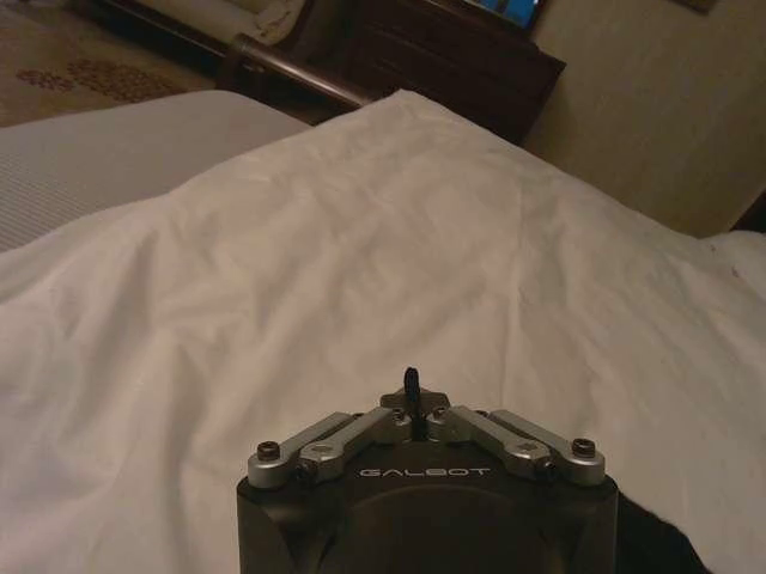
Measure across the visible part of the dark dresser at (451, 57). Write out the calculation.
True size: about 113.0 cm
Edges: (354, 21), (549, 94)
Size in pixels = sqrt((549 - 354)^2 + (94 - 21)^2) = 208 px
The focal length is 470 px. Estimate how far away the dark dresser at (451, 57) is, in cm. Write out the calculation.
Distance from the camera = focal length * true size / size in pixels = 470 * 113.0 / 208 = 255.3 cm
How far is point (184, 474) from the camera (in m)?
0.229
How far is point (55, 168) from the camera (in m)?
0.763
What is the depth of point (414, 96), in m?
1.397
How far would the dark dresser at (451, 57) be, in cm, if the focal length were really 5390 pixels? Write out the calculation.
Distance from the camera = focal length * true size / size in pixels = 5390 * 113.0 / 208 = 2928.2 cm
